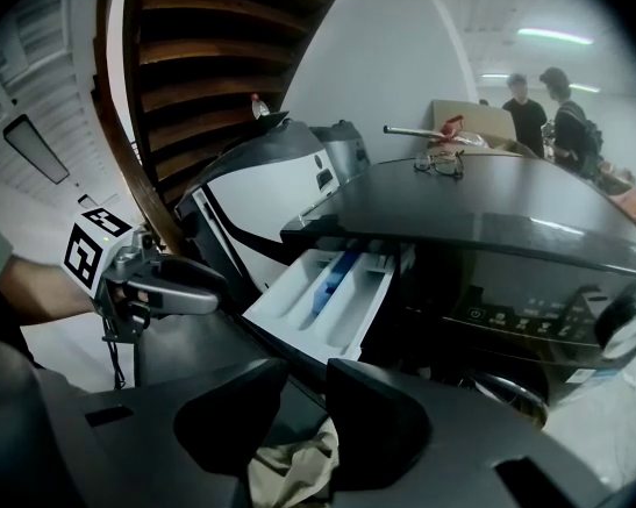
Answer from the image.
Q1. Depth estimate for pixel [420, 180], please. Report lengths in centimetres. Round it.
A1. 32cm.

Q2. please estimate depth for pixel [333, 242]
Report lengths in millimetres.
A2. 240mm.

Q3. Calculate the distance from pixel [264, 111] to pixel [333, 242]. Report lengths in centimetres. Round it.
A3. 79cm.

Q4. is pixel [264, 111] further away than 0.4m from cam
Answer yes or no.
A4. Yes.

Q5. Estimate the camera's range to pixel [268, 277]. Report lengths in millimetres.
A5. 663mm.

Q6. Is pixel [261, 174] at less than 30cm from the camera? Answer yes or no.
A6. No.

